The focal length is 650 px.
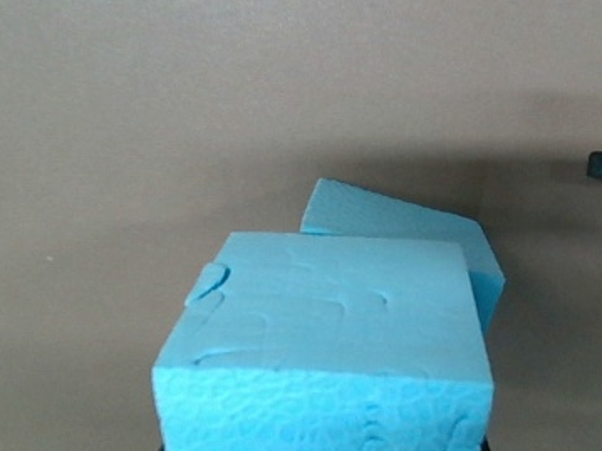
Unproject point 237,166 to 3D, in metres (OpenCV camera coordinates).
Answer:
(-0.022, -0.021, 0.231)

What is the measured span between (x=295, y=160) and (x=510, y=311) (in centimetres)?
9.6

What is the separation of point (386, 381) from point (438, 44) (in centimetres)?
13.6

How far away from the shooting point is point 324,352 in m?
0.116

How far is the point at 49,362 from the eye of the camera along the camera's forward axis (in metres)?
0.262

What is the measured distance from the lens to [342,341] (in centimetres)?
12.0

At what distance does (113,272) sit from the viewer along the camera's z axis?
0.815 ft

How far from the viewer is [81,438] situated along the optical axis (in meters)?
0.271

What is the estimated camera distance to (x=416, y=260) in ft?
0.503

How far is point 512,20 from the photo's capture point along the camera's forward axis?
0.674 ft

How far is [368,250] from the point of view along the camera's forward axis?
158mm

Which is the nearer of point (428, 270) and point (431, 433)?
point (431, 433)

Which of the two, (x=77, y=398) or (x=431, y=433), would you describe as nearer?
(x=431, y=433)

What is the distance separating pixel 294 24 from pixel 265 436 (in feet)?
0.469

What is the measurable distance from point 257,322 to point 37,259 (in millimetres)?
152

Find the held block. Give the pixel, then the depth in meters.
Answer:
[327, 362], 0.114 meters

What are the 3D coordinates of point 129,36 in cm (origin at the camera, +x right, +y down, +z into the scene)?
(-5.7, -6.4, 22.2)

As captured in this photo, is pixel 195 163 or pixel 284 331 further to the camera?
pixel 195 163
